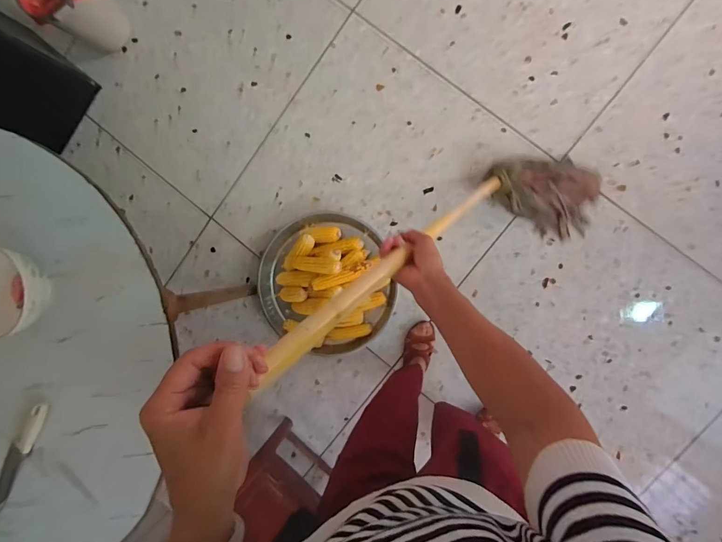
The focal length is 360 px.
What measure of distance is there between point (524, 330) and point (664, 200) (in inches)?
23.84

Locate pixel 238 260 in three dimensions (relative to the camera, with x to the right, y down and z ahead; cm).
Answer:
(-46.0, -3.5, 139.5)

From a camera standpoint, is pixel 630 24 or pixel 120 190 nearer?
pixel 630 24

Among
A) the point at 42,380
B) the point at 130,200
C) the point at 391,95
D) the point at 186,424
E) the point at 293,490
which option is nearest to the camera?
the point at 186,424

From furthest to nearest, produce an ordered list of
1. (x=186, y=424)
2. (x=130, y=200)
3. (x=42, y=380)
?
(x=130, y=200) > (x=42, y=380) > (x=186, y=424)

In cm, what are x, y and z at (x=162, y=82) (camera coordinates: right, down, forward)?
(-75.1, -71.3, 142.4)

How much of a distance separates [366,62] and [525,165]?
2.130 ft

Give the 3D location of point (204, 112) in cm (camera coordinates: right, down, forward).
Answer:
(-58.3, -59.1, 139.9)

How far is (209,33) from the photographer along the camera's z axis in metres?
1.383

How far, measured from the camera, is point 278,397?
4.558 feet

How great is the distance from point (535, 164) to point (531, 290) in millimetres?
407

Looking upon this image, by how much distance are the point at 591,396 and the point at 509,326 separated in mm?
355

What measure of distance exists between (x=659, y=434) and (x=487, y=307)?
679 mm

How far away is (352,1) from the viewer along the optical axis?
50.06 inches

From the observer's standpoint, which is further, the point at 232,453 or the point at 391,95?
the point at 391,95

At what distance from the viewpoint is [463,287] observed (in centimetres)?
124.1

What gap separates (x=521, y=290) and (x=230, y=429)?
1.142 m

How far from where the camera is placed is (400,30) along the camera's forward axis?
124.7cm

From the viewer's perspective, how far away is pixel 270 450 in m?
1.176

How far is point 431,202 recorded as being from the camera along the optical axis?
4.045 ft

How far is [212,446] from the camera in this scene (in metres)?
0.245

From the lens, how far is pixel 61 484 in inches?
32.82

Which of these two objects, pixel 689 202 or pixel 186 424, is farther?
pixel 689 202
